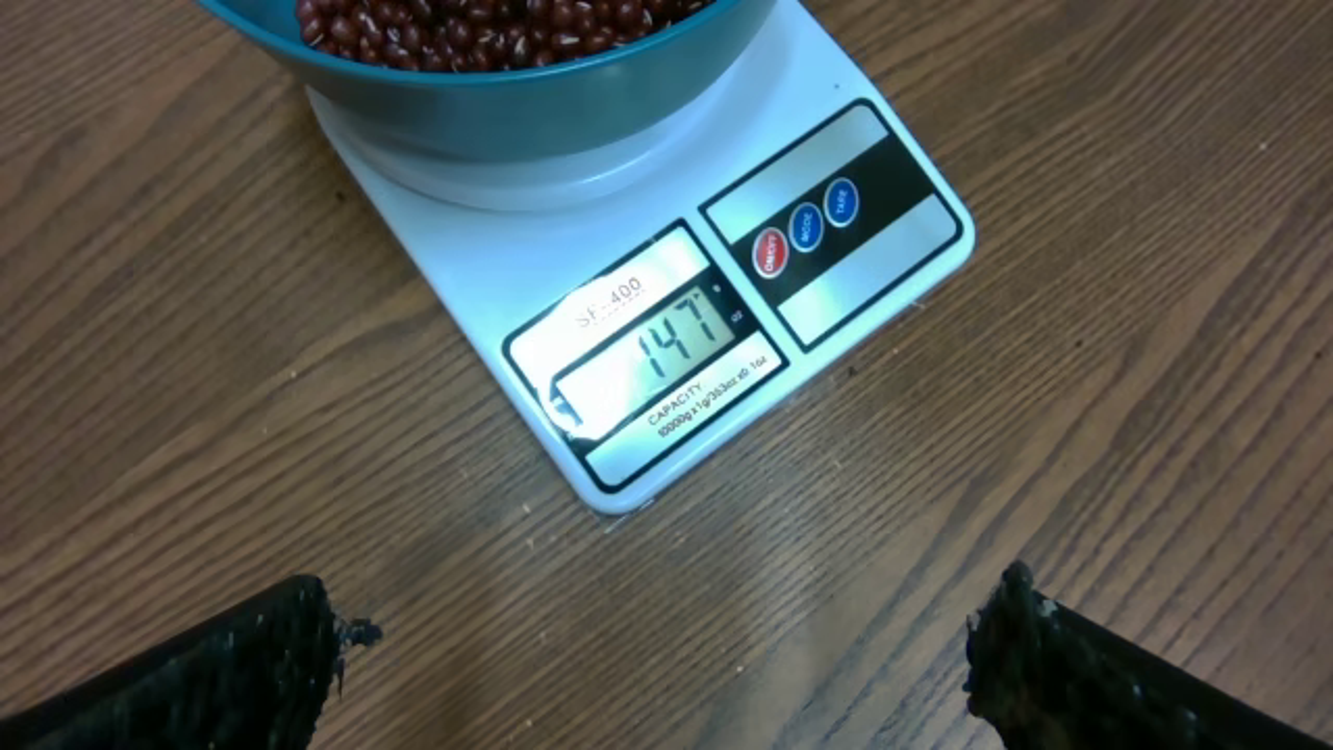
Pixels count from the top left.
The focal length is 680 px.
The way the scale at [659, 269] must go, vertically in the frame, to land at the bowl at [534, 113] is up.
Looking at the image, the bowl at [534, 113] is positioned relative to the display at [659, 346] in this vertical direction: up.
